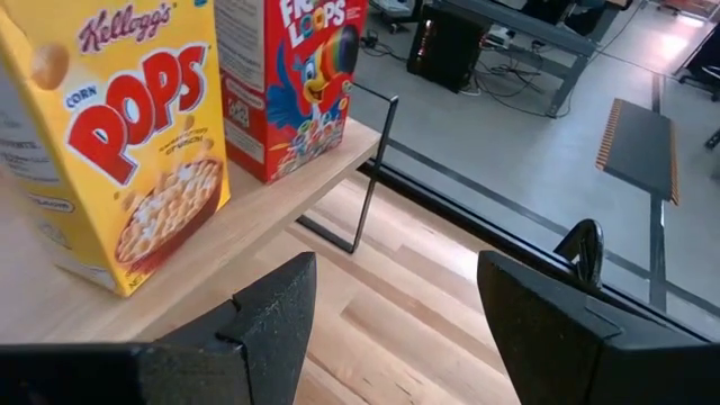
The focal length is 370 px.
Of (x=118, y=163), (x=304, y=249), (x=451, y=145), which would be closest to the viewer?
(x=118, y=163)

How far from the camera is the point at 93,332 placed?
0.138 metres

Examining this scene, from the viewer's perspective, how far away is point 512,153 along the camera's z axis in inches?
93.26

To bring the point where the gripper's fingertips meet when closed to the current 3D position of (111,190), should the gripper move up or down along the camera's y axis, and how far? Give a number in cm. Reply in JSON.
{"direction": "up", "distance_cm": 2.2}

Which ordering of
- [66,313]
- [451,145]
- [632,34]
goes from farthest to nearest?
[632,34]
[451,145]
[66,313]

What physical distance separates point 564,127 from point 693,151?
3.666 feet

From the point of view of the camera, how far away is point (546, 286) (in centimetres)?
7.9

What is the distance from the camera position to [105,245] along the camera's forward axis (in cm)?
12.6

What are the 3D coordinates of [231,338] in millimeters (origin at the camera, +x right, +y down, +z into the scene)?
(-22, 22, 58)

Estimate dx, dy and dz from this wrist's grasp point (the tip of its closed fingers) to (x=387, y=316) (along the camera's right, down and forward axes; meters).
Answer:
(0.008, 0.086, 0.222)

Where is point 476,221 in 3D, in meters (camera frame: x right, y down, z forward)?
(0.128, 0.022, 0.429)

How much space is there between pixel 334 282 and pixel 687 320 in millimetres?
1977

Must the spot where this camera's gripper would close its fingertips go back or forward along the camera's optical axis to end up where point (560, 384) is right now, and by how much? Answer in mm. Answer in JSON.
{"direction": "back", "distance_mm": 41}

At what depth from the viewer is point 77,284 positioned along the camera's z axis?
15.0 centimetres

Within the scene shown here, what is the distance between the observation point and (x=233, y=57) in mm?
159

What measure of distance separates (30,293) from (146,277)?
1.66 inches

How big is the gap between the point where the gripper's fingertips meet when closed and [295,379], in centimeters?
4.3

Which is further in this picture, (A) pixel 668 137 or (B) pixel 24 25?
(A) pixel 668 137

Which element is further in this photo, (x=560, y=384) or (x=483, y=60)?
(x=483, y=60)

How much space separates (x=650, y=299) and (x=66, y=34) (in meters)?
2.132

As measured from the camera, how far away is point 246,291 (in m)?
0.077

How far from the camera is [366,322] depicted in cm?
32.3

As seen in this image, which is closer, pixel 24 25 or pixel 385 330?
pixel 24 25

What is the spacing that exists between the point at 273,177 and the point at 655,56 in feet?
19.289

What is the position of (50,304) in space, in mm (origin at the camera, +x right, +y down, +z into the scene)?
(-126, 40, 142)

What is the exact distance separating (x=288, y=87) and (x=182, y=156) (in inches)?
2.42

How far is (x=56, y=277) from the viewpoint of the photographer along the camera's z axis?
15.0 cm
